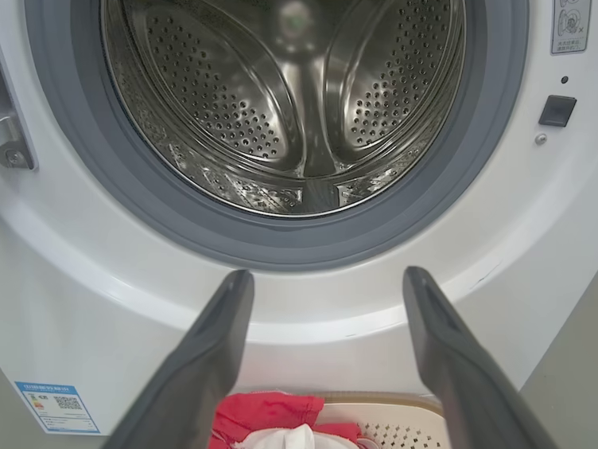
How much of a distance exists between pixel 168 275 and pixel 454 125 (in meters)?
0.294

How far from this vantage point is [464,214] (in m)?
0.333

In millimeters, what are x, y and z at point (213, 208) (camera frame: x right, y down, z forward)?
(-83, -15, 385)

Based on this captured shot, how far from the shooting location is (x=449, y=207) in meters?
0.334

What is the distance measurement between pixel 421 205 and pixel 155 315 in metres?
0.275

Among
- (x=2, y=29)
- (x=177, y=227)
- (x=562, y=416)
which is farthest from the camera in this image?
(x=562, y=416)

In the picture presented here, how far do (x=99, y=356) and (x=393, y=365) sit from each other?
0.318 metres

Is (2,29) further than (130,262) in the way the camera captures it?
No

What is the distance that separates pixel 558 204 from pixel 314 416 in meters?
0.328

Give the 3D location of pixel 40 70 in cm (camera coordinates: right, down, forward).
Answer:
(-18.0, -10.8, 27.8)

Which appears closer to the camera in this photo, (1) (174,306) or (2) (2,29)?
(2) (2,29)

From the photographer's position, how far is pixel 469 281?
0.365m

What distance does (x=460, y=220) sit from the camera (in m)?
0.337

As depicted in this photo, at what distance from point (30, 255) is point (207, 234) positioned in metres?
0.149

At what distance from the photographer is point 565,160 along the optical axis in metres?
0.290

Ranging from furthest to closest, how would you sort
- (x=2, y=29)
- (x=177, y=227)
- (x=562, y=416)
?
(x=562, y=416) → (x=177, y=227) → (x=2, y=29)

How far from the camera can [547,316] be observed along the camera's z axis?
35.2 centimetres

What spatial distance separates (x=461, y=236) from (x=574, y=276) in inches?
4.27

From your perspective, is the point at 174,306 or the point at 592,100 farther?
the point at 174,306

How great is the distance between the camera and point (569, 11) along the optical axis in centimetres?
23.7

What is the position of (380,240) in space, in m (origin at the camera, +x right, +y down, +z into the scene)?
(0.080, 0.015, 0.370)

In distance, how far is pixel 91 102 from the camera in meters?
0.303

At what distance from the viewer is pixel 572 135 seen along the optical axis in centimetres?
27.8
